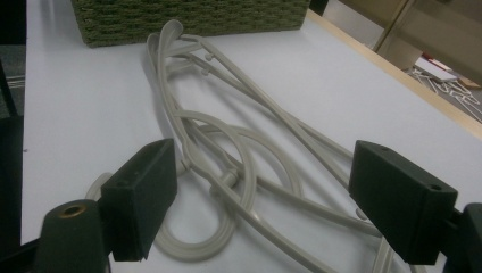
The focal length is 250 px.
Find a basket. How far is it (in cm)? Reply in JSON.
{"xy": [117, 22], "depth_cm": 32.0}
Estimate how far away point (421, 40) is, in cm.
133.6
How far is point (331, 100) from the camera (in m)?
0.332
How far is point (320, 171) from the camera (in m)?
0.245
